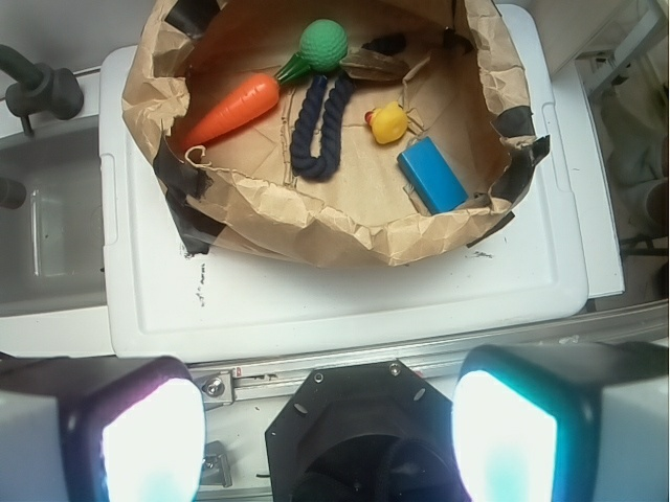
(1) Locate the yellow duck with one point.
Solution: (389,123)
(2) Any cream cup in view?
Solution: no
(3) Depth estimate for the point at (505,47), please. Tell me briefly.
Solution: The z-distance from the camera to the point at (505,47) is 19.0 cm.
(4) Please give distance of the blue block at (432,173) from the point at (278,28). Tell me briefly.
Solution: The distance from the blue block at (432,173) to the point at (278,28) is 18.2 cm.
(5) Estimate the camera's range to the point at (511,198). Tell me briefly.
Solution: The z-distance from the camera to the point at (511,198) is 19.5 cm.
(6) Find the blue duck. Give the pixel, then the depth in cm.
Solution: No blue duck in view, so I can't say.
